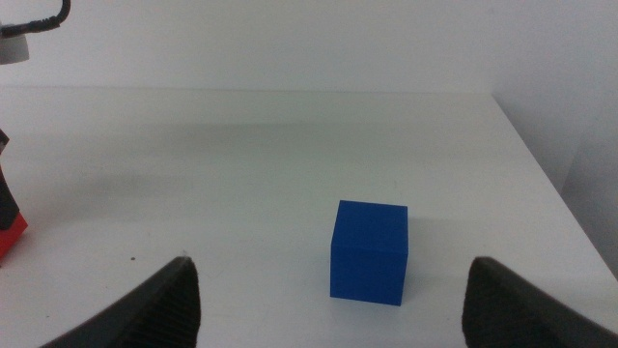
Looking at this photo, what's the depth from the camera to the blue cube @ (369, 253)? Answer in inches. Looking through the camera, the blue cube @ (369, 253) is about 10.9 inches away.
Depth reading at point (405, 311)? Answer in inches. The camera sees point (405, 311) at a depth of 12.0 inches.
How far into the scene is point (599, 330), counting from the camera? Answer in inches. The estimated depth of point (599, 330) from the camera is 3.2 inches.
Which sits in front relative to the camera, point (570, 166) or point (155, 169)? Measured from the camera, the closer of point (570, 166) and point (155, 169) is point (155, 169).
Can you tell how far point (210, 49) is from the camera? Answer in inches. In this image, the depth of point (210, 49) is roughly 24.2 inches.
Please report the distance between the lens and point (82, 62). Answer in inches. The camera sees point (82, 62) at a depth of 25.1 inches.
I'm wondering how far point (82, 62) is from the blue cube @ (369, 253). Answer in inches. Taking depth into account, the blue cube @ (369, 253) and point (82, 62) are 21.9 inches apart.
